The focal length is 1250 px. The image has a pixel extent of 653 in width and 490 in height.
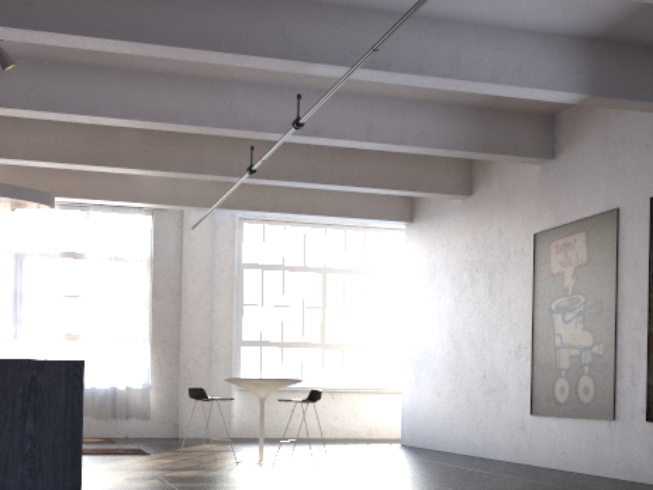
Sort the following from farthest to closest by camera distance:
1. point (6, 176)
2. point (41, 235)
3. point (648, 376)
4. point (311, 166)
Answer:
point (41, 235)
point (6, 176)
point (311, 166)
point (648, 376)

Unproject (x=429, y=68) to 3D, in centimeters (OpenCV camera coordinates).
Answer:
(88, -148, 1069)

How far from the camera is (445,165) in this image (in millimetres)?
16767

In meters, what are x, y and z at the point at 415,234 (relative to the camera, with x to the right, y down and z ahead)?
(1.37, -0.17, 19.34)

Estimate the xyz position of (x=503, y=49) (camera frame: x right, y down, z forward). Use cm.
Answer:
(152, -167, 1085)

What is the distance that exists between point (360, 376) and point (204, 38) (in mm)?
12654

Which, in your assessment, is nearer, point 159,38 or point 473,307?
point 159,38

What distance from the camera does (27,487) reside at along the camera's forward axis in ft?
24.3

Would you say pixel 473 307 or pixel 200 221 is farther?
pixel 200 221

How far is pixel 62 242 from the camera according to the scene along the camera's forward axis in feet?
69.8

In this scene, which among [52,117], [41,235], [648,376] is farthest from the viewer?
[41,235]

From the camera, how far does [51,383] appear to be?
296 inches

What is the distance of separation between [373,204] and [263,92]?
6321 mm

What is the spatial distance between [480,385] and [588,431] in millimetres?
3506

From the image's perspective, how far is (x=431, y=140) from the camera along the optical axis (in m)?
13.7

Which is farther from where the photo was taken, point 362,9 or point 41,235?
point 41,235

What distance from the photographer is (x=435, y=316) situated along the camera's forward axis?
1811 centimetres

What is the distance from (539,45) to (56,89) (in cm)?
486

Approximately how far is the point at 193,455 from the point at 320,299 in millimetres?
7049

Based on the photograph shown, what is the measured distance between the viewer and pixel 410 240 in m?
19.6

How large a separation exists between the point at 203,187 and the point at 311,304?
4.03 meters

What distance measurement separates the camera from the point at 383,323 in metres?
22.4

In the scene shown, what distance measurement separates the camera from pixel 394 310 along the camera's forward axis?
2248cm
